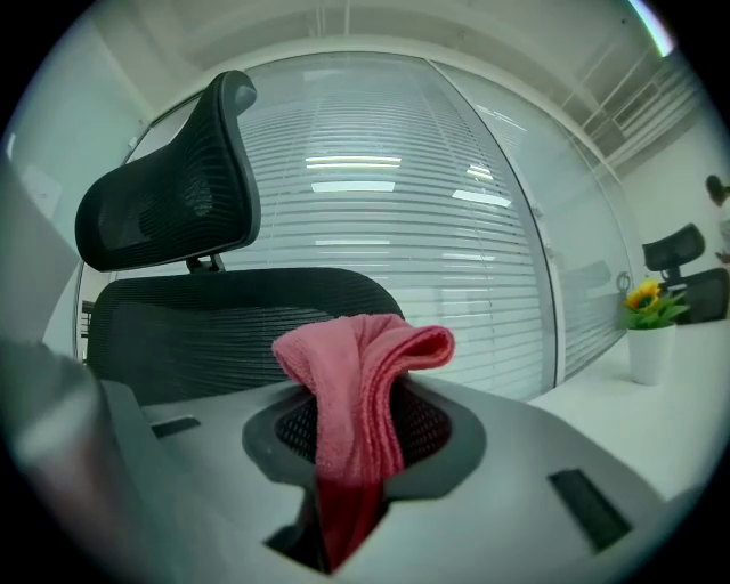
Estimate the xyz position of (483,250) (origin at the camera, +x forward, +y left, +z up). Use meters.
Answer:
(0.275, -0.213, 0.070)

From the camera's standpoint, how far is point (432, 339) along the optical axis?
9.0 centimetres

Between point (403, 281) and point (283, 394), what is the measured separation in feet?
0.728

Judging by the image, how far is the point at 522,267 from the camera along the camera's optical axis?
0.270 metres

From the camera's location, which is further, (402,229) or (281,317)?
(402,229)

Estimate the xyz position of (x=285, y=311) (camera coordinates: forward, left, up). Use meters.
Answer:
(0.149, 0.074, -0.021)

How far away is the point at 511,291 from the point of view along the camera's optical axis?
0.853 ft

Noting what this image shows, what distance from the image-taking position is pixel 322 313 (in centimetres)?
14.8

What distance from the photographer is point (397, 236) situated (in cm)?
27.7

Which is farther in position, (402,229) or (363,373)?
(402,229)

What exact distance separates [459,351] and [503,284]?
150 mm

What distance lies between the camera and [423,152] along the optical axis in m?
0.320

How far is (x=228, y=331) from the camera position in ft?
0.478

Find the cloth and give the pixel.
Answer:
(362, 394)

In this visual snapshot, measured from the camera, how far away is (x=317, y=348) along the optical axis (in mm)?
87

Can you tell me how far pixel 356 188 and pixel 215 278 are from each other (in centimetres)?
27.0

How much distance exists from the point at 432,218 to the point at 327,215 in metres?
0.186

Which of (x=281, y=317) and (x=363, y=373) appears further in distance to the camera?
(x=281, y=317)
